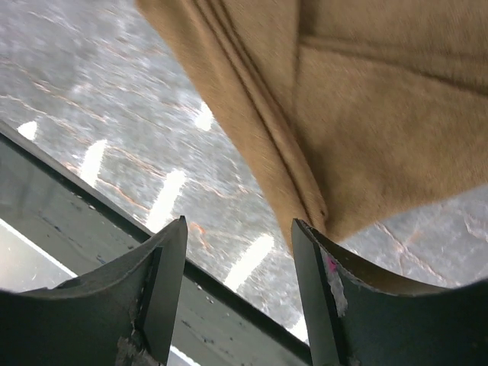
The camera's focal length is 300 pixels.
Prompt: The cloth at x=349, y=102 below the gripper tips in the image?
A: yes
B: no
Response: B

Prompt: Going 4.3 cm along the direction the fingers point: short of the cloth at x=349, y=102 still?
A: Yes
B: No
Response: A

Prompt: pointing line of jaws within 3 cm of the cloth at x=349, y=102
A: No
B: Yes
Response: A

